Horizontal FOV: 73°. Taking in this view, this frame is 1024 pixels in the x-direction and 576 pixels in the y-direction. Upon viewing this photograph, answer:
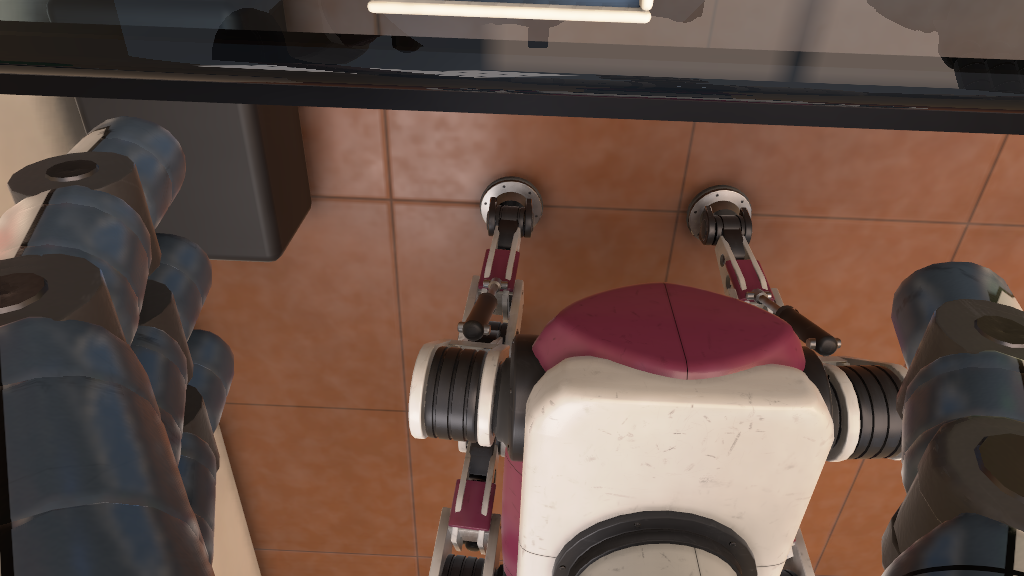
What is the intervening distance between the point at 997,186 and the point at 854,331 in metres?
0.308

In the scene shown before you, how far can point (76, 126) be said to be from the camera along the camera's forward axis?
2.908ft

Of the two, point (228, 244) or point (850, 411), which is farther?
point (228, 244)

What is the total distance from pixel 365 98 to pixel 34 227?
0.210m

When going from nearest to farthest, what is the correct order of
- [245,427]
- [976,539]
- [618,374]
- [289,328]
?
1. [976,539]
2. [618,374]
3. [289,328]
4. [245,427]

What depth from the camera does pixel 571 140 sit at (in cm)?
101.9

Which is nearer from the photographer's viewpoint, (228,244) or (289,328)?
(228,244)

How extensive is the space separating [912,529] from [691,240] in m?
1.048

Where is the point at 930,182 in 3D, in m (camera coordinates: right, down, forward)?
(0.629, -0.159, 1.037)

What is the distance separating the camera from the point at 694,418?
1.842 ft

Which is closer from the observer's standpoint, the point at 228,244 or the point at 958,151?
the point at 228,244

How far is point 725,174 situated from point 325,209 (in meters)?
0.622

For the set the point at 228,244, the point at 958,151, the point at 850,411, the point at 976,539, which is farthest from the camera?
the point at 958,151

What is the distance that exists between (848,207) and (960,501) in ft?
3.604

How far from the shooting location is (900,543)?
0.092m

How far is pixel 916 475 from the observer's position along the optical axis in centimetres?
9.4

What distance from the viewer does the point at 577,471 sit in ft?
1.972

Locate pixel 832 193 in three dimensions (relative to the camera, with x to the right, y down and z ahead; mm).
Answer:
(489, -144, 1052)

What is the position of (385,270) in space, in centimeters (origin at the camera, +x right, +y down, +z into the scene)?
(-21.2, -2.9, 115.4)

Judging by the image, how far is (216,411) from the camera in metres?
0.134

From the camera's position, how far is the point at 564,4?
0.235 m

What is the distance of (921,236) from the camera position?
3.566 feet

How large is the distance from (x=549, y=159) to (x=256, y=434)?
819 millimetres
